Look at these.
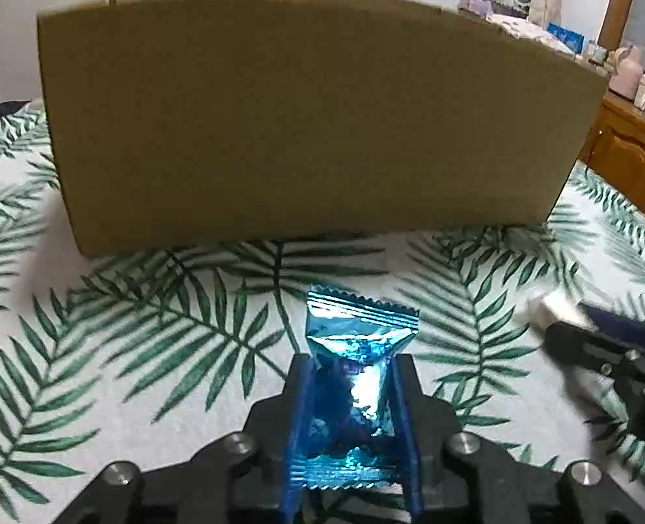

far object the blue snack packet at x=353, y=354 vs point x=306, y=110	Point x=306, y=110
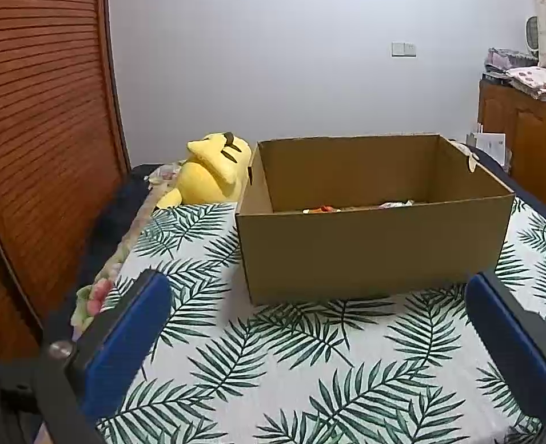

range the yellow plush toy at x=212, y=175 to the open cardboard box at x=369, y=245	80.8 centimetres
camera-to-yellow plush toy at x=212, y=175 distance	108.9 centimetres
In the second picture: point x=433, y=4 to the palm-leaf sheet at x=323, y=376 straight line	229.8 centimetres
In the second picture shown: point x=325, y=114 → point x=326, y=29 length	55.1 centimetres
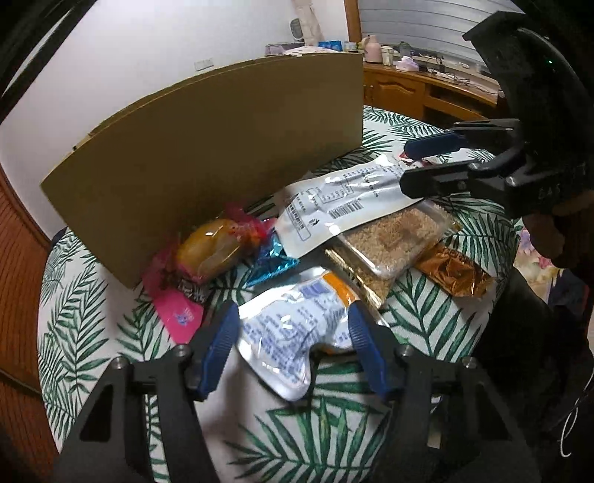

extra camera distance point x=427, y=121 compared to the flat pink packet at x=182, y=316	94.4 centimetres
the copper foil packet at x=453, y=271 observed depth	12.4 centimetres
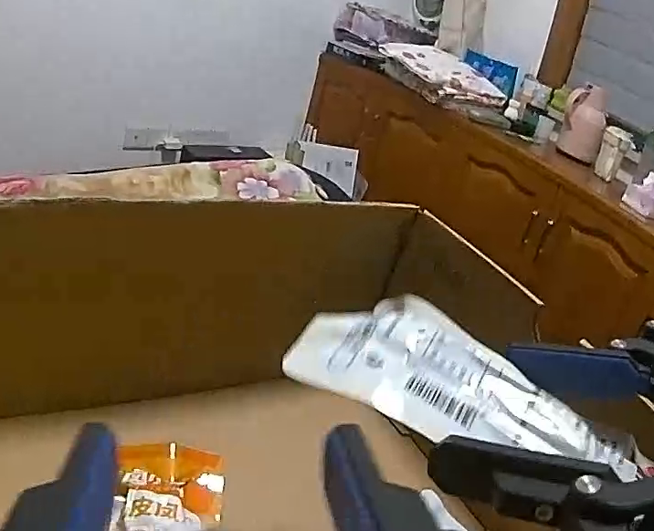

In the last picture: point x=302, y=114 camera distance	232.5 centimetres
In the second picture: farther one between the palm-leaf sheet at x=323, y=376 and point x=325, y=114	Point x=325, y=114
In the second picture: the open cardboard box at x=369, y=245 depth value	35.4 centimetres
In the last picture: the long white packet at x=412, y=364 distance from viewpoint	17.8 centimetres
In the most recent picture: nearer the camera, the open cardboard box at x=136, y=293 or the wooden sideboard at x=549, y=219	The open cardboard box
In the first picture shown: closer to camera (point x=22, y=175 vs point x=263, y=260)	Point x=263, y=260
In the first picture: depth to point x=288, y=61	14.3 centimetres
